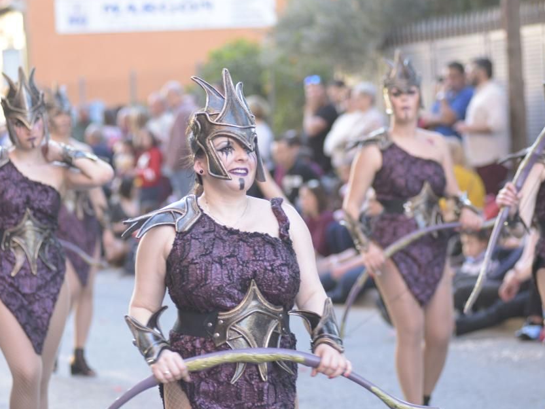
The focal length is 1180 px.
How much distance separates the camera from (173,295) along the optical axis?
4476 mm

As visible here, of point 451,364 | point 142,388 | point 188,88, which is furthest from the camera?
point 188,88

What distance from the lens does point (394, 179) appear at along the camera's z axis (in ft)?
23.9

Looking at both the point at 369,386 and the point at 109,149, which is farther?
the point at 109,149

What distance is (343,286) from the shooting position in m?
12.4

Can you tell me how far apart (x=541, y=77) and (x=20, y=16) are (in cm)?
2119

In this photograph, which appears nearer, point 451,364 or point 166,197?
point 451,364

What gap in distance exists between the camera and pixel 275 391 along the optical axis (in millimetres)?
4408

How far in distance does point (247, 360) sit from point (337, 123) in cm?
1026

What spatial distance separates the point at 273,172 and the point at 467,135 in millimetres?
2730

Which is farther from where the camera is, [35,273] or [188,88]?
[188,88]

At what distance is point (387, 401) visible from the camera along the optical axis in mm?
4216

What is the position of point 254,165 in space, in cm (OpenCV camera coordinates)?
(-7, -15, 456)

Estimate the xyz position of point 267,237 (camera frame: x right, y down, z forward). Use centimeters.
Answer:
(-2, 13, 451)

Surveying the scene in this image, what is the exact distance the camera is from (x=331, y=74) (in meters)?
24.5

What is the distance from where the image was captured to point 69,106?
9356 millimetres

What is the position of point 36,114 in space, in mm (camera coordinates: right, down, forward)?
(-1330, -506, 6654)

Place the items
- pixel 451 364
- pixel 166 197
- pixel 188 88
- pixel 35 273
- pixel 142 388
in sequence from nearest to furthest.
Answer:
1. pixel 142 388
2. pixel 35 273
3. pixel 451 364
4. pixel 166 197
5. pixel 188 88

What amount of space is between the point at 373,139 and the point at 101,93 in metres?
23.6

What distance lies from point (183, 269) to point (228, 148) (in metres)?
0.49

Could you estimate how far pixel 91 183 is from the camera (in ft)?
22.6

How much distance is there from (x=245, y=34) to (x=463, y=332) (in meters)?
24.7

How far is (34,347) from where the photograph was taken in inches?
248
